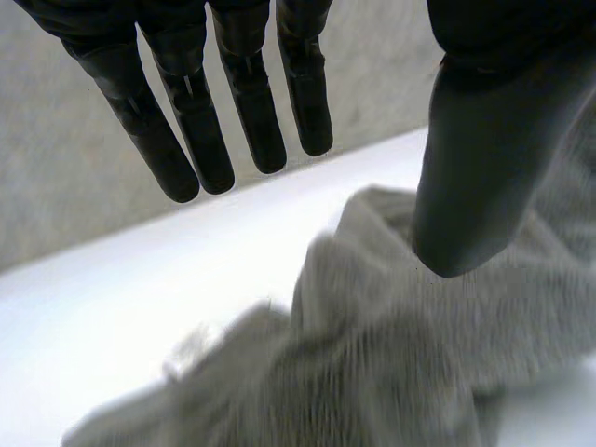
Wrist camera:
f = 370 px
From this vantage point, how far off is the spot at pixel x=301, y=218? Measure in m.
Roughly 0.525 meters.
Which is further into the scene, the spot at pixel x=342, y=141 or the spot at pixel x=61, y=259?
The spot at pixel x=342, y=141.
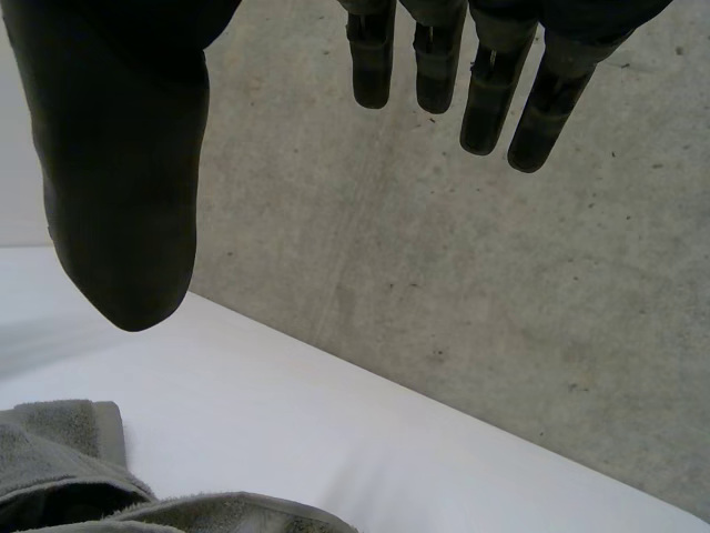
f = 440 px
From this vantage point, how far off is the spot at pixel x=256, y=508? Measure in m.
Roughly 0.275 meters.
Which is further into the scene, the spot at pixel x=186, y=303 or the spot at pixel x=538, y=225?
The spot at pixel x=186, y=303.
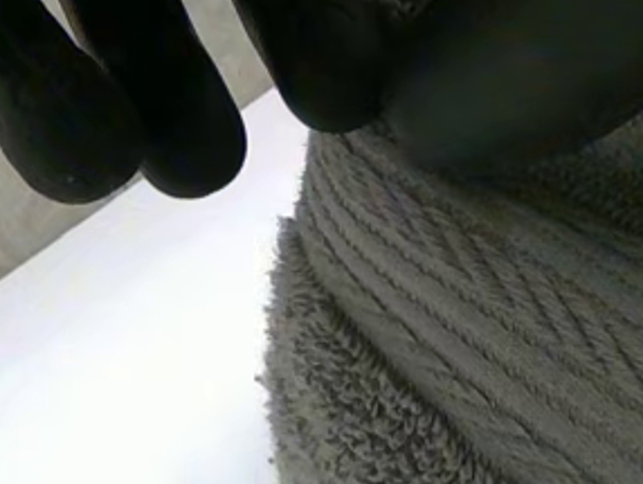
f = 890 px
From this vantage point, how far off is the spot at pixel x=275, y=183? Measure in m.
Roughly 0.510 meters.
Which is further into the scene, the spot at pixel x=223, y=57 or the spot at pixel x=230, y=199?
The spot at pixel x=223, y=57.
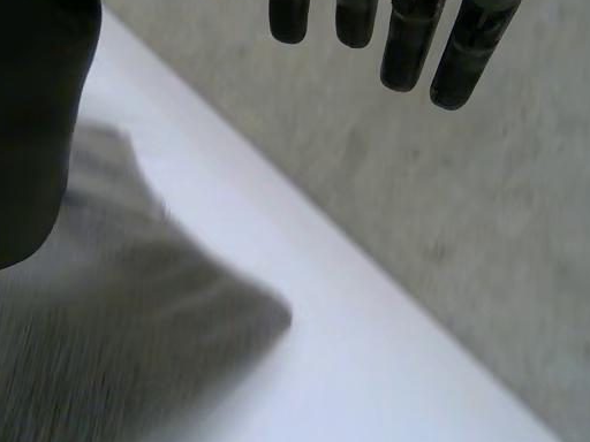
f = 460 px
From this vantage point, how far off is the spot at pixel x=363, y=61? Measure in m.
Roughly 0.629 meters.
